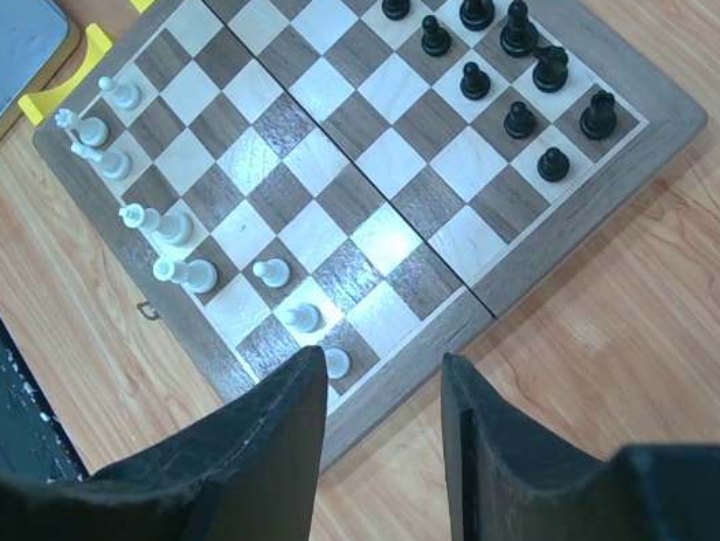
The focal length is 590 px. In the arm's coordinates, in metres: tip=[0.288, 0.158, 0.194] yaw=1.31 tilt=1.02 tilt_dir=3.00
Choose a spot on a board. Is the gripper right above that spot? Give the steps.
Board: pixel (303, 134)
Spot straight below the gripper: (460, 368)
Gap right in the image ≈ -0.085 m
Gap up in the image ≈ 0.131 m
Image right, in the arm's axes = (cos(yaw), sin(yaw)) = (cos(1.31), sin(1.31)) = (0.258, 0.966)
Image up, in the arm's axes = (-sin(yaw), cos(yaw)) = (-0.966, 0.258)
Move = gap right × image right + gap up × image up = -0.085 × (0.258, 0.966) + 0.131 × (-0.966, 0.258) = (-0.148, -0.048) m
Target = tip + move = (0.288, 0.158) + (-0.148, -0.048) = (0.140, 0.110) m
Length of the move = √((-0.148)² + (-0.048)²) = 0.156 m
Lined up (within 0.02 m)? 0.156 ≥ 0.02, so no
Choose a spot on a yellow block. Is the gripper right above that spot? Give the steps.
Yellow block: pixel (37, 103)
Spot straight below the gripper: (460, 368)
Gap right in the image ≈ -0.274 m
Gap up in the image ≈ 0.174 m
Image right, in the arm's axes = (cos(yaw), sin(yaw)) = (cos(1.31), sin(1.31)) = (0.258, 0.966)
Image up, in the arm's axes = (-sin(yaw), cos(yaw)) = (-0.966, 0.258)
Move = gap right × image right + gap up × image up = -0.274 × (0.258, 0.966) + 0.174 × (-0.966, 0.258) = (-0.239, -0.220) m
Target = tip + move = (0.288, 0.158) + (-0.239, -0.220) = (0.049, -0.062) m
Length of the move = √((-0.239)² + (-0.220)²) = 0.325 m
Lined up (within 0.02 m)? 0.325 ≥ 0.02, so no
